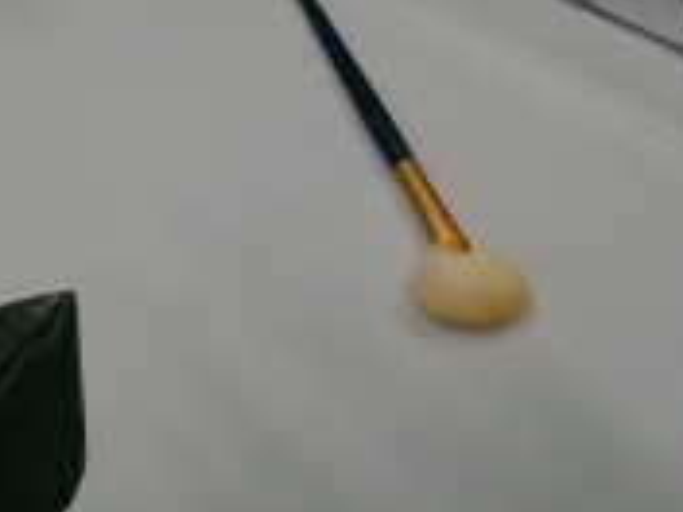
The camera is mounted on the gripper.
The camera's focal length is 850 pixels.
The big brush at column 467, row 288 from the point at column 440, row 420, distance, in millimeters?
About 34 mm.
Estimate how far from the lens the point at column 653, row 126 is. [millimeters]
About 251 mm.
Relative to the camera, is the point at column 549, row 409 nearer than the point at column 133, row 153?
Yes.
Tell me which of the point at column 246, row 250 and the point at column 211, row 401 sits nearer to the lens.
The point at column 211, row 401.
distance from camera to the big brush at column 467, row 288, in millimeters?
About 205 mm.
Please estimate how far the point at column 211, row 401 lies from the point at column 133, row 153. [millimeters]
About 91 mm.
